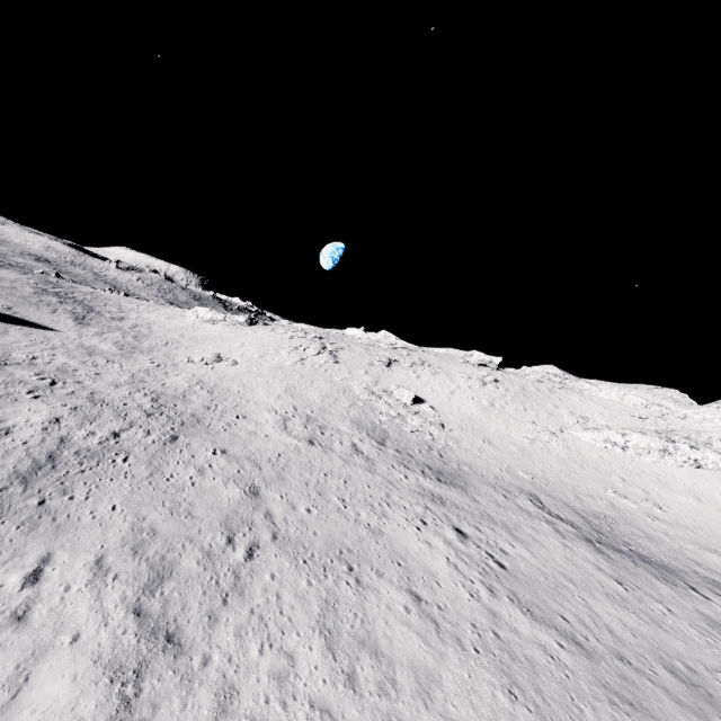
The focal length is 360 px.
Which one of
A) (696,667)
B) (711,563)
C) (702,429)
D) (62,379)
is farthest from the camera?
(702,429)

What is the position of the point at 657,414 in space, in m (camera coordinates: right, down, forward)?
(36.67, 6.61, 44.53)

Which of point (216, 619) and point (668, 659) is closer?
point (216, 619)

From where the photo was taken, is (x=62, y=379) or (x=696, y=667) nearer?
(x=696, y=667)

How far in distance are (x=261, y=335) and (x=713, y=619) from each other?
50143 millimetres

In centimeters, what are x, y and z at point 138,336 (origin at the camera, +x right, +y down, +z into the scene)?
(-2640, -287, 4278)

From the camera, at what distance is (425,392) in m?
40.8

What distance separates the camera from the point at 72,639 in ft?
29.6

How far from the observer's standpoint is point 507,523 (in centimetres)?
2019

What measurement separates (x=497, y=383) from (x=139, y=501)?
41729 millimetres

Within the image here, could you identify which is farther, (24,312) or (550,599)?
(24,312)

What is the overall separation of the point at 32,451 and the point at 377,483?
1652cm

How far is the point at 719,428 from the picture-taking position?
4078cm

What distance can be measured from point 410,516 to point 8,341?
35196 millimetres

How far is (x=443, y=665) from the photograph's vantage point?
410 inches

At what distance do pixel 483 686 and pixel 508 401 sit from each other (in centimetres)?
3535

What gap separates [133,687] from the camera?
27.3 ft

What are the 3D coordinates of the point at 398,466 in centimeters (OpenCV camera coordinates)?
(256, 722, 2445)

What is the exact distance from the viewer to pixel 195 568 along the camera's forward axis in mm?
11945

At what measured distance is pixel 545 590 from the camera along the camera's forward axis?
14719mm

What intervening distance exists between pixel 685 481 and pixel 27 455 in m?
45.5

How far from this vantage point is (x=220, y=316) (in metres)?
58.2

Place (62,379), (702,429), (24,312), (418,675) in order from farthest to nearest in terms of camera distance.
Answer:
(702,429)
(24,312)
(62,379)
(418,675)
